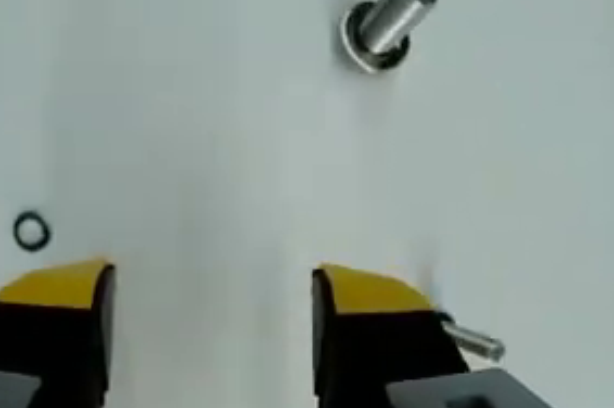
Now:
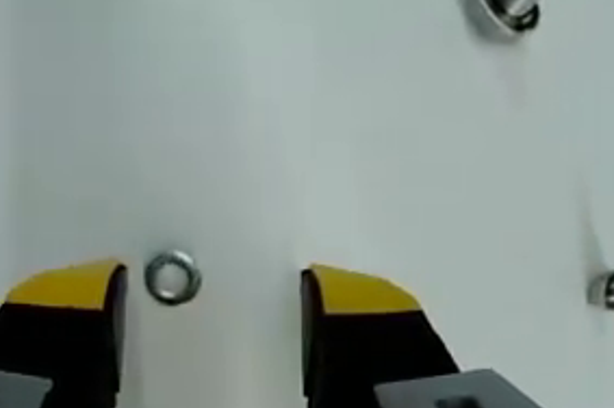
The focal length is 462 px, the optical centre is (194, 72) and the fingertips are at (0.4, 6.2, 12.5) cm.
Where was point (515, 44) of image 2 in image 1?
[380, 79]
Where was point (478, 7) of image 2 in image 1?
[341, 41]
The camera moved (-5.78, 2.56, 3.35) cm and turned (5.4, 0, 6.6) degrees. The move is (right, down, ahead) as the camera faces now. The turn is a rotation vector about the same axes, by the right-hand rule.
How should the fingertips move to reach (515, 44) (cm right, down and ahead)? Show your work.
In image 1: (380, 79)
Lens distortion: too large to triangulate
Depth by eye ≈ 18.0 cm
Right of the camera ≈ 15.1 cm
Down from the camera ≈ -1.3 cm
Offset = (right, down, depth) - fingertips = (15.1, -1.3, 18.0) - (0.4, 6.2, 12.5) = (14.7, -7.5, 5.5) cm
Between the fingers? no
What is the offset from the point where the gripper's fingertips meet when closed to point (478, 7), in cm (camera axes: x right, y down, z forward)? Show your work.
In image 1: (341, 41)
Lens distortion: too large to triangulate
Depth by eye ≈ 17.8 cm
Right of the camera ≈ 12.7 cm
Down from the camera ≈ -2.9 cm
Offset = (right, down, depth) - fingertips = (12.7, -2.9, 17.8) - (0.4, 6.2, 12.5) = (12.3, -9.1, 5.3) cm
Between the fingers? no
